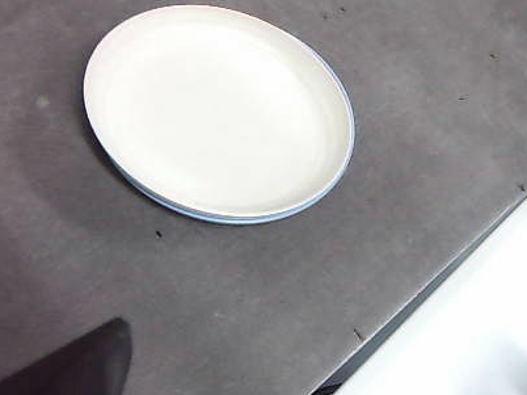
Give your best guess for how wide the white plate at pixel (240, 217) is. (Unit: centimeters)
I'd put it at 21.4 centimeters.
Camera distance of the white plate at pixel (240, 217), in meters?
The camera is 0.434 meters from the white plate at pixel (240, 217).
